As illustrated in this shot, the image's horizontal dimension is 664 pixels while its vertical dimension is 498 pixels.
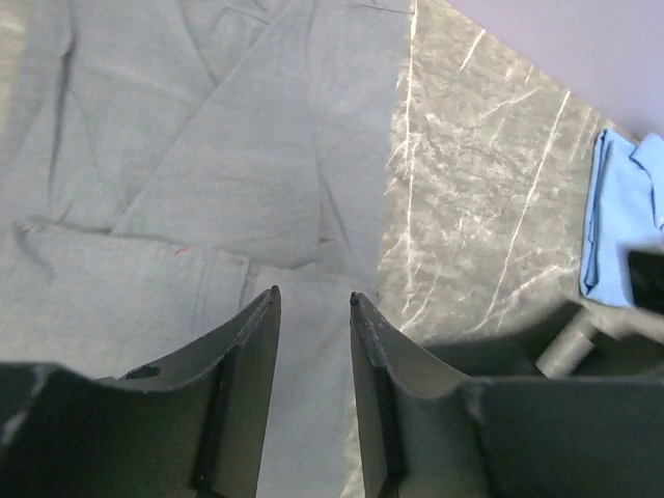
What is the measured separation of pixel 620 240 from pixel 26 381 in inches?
23.38

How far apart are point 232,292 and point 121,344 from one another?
0.078 metres

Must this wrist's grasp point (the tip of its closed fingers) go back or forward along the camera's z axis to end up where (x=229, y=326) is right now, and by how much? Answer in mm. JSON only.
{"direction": "back", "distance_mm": 44}

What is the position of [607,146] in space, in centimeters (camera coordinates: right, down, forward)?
(34.5, -13.1, 50.0)

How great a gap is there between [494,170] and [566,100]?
0.165 m

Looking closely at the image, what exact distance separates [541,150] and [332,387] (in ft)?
1.188

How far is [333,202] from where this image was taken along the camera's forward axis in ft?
1.121

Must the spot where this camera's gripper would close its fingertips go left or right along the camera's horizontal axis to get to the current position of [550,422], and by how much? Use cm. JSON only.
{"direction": "right", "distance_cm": 2.3}

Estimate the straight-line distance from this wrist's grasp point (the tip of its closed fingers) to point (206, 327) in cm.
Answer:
15.4

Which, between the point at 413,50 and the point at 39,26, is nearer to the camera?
the point at 39,26

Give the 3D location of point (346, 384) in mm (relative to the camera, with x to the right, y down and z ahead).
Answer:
(12, 105, 322)

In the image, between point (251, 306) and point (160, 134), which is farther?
point (160, 134)

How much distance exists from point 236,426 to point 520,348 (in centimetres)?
23.3

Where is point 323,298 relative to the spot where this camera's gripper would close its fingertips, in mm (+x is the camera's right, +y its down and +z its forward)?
(0, 20, 176)

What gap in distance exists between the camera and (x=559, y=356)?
25.4 centimetres

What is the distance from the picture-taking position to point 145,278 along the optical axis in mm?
268

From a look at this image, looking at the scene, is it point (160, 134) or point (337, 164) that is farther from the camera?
point (337, 164)

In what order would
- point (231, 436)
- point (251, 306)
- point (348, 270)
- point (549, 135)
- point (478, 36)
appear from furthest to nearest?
point (549, 135)
point (478, 36)
point (348, 270)
point (251, 306)
point (231, 436)

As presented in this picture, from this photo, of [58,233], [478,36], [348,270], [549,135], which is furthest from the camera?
[549,135]

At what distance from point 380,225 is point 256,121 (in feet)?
0.447

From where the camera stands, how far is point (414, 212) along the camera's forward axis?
379 millimetres

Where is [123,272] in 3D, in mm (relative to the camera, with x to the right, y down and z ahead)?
(-135, 14, 263)

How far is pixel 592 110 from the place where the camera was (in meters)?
0.516

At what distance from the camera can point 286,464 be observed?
0.995 ft

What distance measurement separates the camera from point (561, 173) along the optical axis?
482mm

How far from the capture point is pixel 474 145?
1.376 feet

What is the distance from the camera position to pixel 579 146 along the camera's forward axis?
50.1 centimetres
